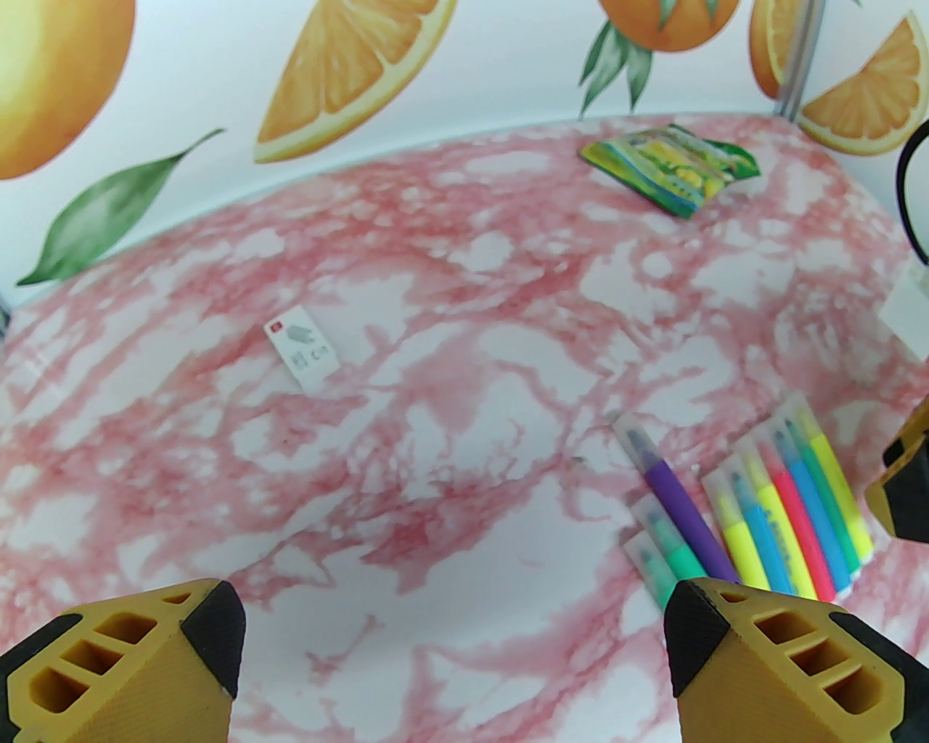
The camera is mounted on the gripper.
Q: Estimate the camera-relative 3D coordinates of the green snack packet. Units: millimeters. Axes: x right, y down, z forward.
A: (207, -189, 387)
Q: With the camera at the origin and axes x right, y down, z forward, what are the coordinates of the small white card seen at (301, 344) in millimeters?
A: (-94, -19, 304)
